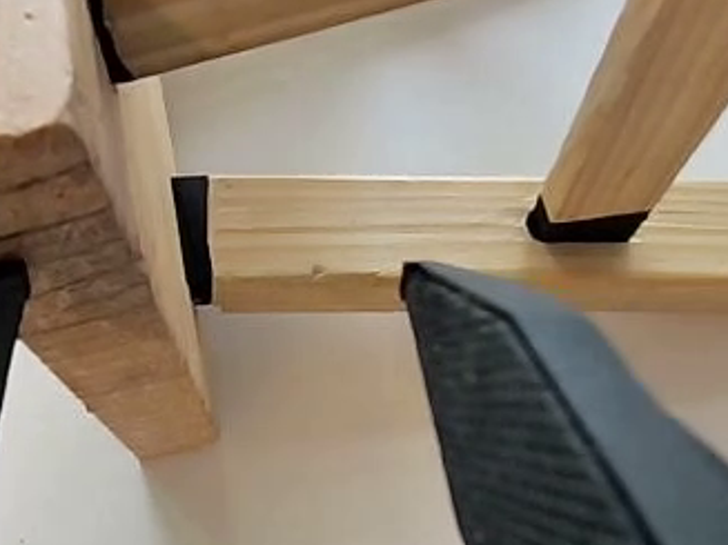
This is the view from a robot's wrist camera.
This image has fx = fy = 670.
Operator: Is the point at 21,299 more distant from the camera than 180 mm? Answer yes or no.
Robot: no
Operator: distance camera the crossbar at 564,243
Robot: 193 mm or so.
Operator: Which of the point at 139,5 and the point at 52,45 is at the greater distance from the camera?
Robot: I think the point at 139,5.
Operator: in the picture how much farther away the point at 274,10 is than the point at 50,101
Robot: The point at 274,10 sits 26 mm further back.
